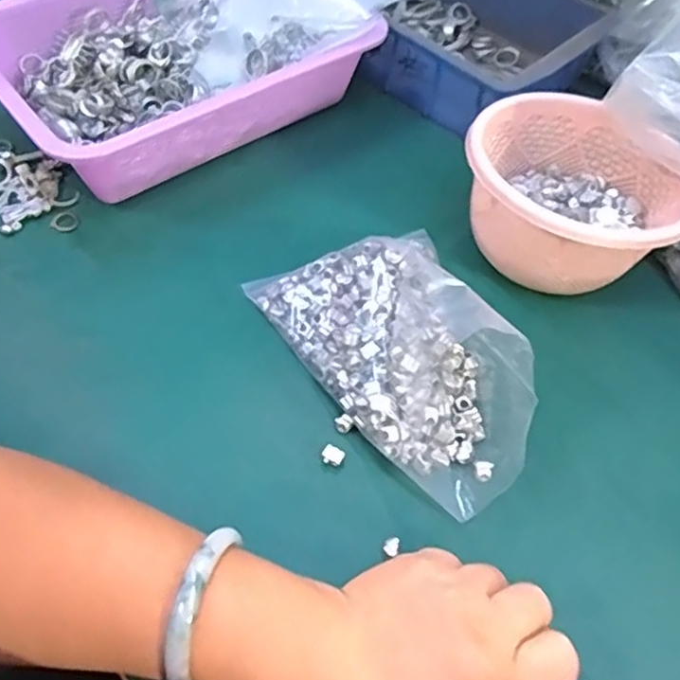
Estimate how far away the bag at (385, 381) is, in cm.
40.6
